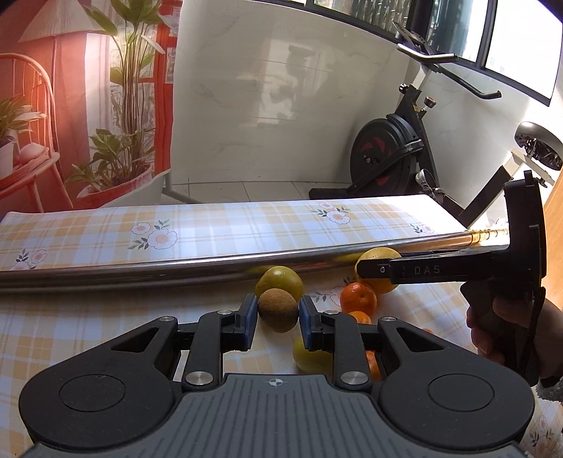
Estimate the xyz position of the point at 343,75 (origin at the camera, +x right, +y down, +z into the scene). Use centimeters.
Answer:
(35.9, -88.0, 119.6)

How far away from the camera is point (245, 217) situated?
382mm

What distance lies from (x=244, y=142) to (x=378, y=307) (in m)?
1.211

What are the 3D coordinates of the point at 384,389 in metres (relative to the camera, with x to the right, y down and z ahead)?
(0.027, 0.037, 0.054)

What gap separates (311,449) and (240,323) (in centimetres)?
7.3

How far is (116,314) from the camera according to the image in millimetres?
216

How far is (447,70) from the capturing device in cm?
85.4

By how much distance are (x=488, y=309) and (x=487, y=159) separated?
113.9 cm

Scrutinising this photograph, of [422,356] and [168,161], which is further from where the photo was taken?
[168,161]

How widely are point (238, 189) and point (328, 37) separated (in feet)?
3.151

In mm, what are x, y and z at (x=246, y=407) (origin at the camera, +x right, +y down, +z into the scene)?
(-7, 38, 50)

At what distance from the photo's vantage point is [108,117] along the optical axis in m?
0.656

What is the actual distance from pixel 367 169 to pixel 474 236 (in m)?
0.941

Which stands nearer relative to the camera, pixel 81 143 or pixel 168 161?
pixel 81 143

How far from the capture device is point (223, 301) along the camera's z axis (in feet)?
0.845

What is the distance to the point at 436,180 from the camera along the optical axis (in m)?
0.930

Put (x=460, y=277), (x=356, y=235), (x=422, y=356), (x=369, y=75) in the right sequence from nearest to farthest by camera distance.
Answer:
1. (x=422, y=356)
2. (x=460, y=277)
3. (x=356, y=235)
4. (x=369, y=75)

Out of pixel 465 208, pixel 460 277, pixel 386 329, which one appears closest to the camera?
pixel 386 329

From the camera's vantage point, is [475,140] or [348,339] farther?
[475,140]

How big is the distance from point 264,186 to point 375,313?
1262mm

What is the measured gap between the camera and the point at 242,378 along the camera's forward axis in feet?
0.198

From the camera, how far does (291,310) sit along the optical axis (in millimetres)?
140

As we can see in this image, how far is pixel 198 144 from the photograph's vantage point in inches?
48.16
